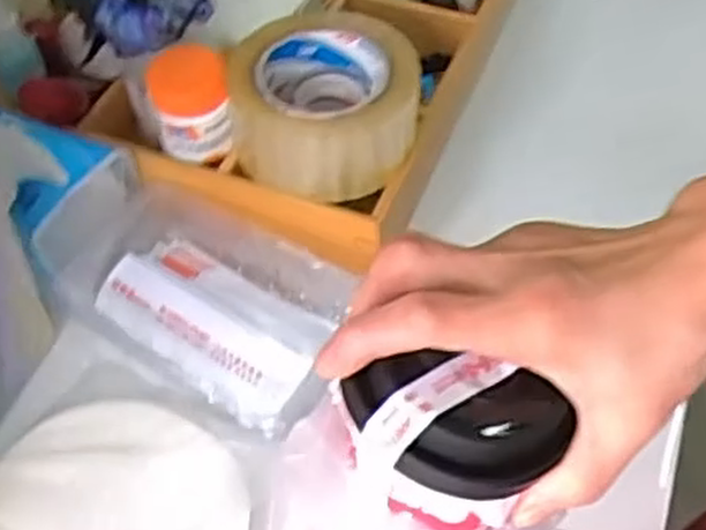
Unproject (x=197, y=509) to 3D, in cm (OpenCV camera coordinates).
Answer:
(-8.2, 12.9, 46.8)

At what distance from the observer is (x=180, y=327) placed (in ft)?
1.793

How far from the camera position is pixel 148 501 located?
481 millimetres

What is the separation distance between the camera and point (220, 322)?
54.3 centimetres

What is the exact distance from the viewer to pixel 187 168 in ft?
1.913

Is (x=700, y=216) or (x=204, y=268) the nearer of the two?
(x=700, y=216)

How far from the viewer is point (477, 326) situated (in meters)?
0.299

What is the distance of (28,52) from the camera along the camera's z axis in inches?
23.04

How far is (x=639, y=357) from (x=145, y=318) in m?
0.336

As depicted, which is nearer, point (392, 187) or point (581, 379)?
point (581, 379)

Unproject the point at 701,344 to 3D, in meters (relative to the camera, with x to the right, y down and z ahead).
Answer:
(0.118, 0.027, 0.303)

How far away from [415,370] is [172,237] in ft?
1.088

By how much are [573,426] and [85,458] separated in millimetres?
304

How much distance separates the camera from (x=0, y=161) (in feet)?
1.736

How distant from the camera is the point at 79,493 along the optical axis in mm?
486

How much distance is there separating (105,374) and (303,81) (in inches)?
9.11

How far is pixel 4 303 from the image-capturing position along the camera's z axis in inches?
20.30

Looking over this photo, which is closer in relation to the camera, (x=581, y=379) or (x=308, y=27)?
(x=581, y=379)

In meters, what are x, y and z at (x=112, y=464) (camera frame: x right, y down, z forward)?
(-0.136, 0.113, 0.501)

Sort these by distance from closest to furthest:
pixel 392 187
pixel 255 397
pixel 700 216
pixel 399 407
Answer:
pixel 399 407 < pixel 700 216 < pixel 255 397 < pixel 392 187

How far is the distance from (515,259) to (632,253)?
0.042 m

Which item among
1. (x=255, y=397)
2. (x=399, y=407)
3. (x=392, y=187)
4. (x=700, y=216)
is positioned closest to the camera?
(x=399, y=407)

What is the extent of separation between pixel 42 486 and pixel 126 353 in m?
0.095
